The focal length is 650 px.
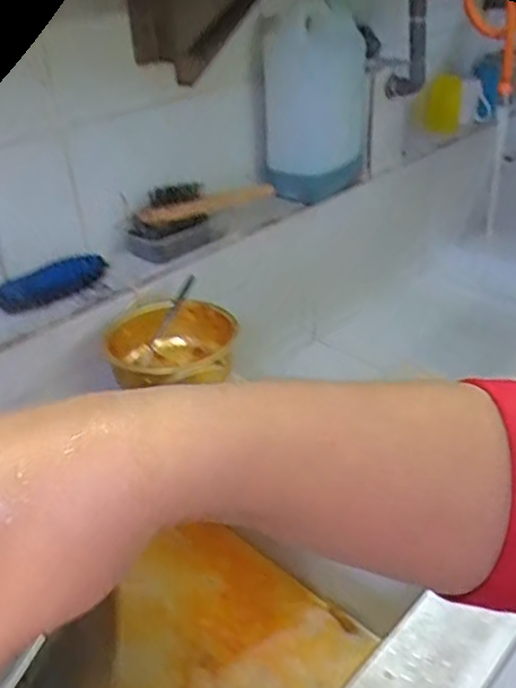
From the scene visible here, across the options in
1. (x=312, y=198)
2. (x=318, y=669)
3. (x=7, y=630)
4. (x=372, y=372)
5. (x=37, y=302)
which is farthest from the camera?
(x=372, y=372)

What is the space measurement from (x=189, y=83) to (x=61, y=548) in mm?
794

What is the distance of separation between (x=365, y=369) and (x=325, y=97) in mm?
546

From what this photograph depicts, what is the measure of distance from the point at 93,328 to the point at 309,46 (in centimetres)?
51.6

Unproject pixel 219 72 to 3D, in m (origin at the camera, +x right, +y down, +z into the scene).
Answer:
(-0.057, -0.399, 0.947)

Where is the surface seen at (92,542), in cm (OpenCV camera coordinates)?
(-4.8, 5.8, 18.9)

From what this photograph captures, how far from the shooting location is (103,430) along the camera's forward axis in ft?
0.62

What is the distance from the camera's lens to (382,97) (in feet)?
3.30

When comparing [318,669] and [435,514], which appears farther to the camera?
[318,669]

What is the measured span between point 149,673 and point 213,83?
79.9cm

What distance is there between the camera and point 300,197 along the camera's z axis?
102.3 centimetres

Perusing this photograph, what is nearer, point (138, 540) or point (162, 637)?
point (138, 540)

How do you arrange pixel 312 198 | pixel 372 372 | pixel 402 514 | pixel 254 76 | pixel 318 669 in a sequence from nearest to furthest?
pixel 402 514, pixel 318 669, pixel 254 76, pixel 312 198, pixel 372 372

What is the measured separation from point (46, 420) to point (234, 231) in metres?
0.84

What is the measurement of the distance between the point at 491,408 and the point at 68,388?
2.118ft

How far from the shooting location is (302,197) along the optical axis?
102.4 centimetres

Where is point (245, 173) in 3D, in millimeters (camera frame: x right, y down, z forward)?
(-20, -277, 1047)

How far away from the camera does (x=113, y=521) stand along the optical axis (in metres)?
0.19

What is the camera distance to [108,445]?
18.9cm

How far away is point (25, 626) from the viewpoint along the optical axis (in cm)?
18.6

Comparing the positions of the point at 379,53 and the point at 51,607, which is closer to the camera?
the point at 51,607

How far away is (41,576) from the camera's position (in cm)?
18.7

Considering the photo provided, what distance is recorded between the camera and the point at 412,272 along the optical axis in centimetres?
119.4
